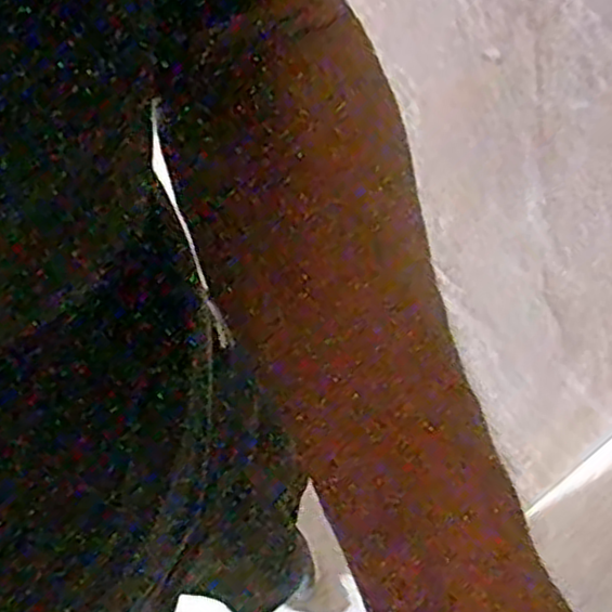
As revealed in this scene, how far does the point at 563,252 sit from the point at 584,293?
0.042 metres

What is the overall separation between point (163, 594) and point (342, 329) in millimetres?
348

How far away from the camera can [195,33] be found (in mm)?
327

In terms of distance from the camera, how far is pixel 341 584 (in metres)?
1.248

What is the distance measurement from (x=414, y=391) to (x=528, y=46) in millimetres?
308

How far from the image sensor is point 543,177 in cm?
61.4

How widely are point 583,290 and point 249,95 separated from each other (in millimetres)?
430

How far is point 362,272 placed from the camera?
321 millimetres

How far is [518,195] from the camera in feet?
2.096

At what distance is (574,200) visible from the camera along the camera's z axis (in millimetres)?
616

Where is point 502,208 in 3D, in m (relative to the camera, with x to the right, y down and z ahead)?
(0.155, -0.075, 0.657)

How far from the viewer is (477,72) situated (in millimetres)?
573

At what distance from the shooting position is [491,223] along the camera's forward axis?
673 mm

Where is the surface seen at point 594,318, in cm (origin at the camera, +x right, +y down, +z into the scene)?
(24.0, 1.2, 68.5)

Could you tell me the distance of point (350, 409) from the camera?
32.7cm

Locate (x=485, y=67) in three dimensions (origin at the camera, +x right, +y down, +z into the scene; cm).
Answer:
(12.1, -15.8, 56.6)
